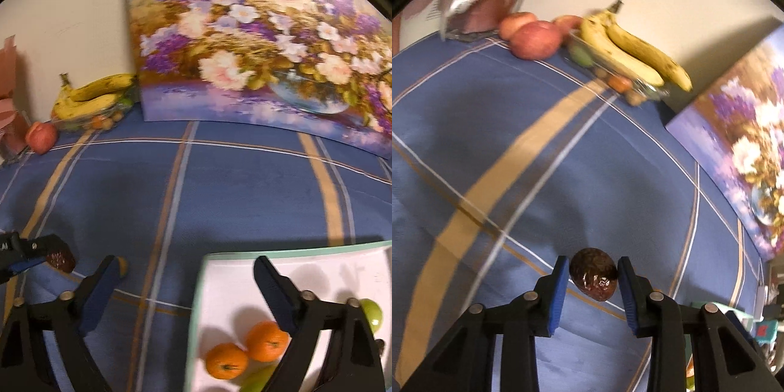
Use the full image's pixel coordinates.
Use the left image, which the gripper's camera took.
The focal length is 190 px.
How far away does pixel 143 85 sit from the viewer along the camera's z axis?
0.920 feet

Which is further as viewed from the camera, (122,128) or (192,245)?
(122,128)

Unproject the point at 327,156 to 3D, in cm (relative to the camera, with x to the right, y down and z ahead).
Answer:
(22.5, -7.0, 25.3)

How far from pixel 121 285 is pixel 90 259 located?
0.052m

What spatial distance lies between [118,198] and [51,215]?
0.118 meters

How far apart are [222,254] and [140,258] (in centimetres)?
8.8

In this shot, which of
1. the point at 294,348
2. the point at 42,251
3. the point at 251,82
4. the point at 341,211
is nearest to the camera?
the point at 294,348

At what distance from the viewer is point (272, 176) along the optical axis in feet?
0.755

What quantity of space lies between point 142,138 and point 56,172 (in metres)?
0.176

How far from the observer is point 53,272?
0.546 feet

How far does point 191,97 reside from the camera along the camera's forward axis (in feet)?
0.949

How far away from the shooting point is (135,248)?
18.6cm

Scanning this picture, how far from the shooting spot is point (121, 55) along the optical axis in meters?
0.290

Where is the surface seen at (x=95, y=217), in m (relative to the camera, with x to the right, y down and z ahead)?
(-0.128, 0.026, 0.210)

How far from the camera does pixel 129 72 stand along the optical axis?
0.324 metres

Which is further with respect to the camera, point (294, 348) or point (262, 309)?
point (262, 309)

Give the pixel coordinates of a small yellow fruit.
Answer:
(123, 266)

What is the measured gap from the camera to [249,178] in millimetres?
230
